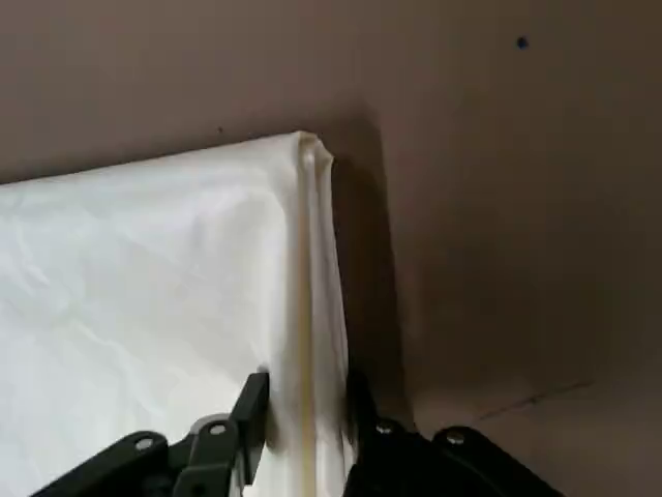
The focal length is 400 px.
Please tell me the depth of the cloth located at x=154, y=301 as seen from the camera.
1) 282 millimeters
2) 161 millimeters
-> 2
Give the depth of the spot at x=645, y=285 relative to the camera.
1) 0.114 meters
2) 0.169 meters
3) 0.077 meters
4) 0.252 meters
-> 1
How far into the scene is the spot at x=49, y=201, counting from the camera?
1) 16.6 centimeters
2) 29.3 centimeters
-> 1
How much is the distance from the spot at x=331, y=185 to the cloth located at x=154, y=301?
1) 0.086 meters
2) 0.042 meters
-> 1
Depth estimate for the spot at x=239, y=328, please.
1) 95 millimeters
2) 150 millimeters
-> 2
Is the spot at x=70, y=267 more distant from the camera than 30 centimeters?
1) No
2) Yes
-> 1
